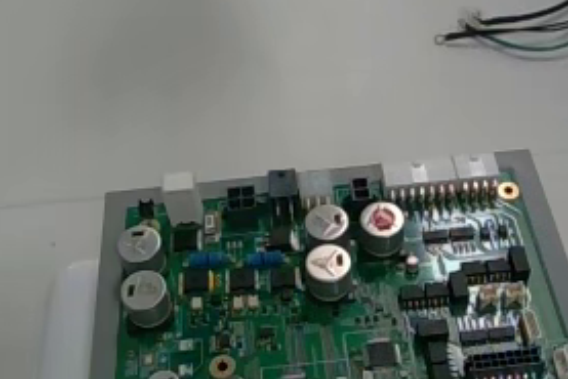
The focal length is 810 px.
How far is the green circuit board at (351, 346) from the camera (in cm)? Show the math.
Physical size ≈ 17.0 cm
Edge pixels: (115, 369), (562, 327)
Size in the image = √((562 − 115)² + (369 − 327)²) = 449 px
Depth = focal length × physical size ÷ size in the image = 810 × 17.0 ÷ 449 = 30.7 cm
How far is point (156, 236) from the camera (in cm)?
32.3
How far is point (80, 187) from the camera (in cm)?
56.0
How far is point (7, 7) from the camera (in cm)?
70.7
